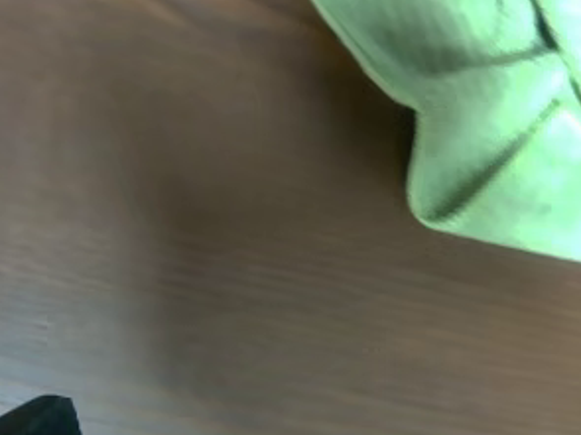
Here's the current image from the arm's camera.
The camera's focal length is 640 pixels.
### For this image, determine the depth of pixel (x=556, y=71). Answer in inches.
about 10.0 in

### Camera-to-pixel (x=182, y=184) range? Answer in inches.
about 9.2 in

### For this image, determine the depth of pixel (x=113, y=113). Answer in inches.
about 9.2 in

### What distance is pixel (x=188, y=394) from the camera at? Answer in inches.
about 8.8 in

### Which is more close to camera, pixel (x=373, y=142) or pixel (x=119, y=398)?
pixel (x=119, y=398)

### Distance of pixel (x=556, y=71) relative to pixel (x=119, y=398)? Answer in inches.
about 8.2 in

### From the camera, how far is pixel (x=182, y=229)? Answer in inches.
about 9.1 in

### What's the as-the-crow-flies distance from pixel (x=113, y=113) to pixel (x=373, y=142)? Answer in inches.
about 3.8 in

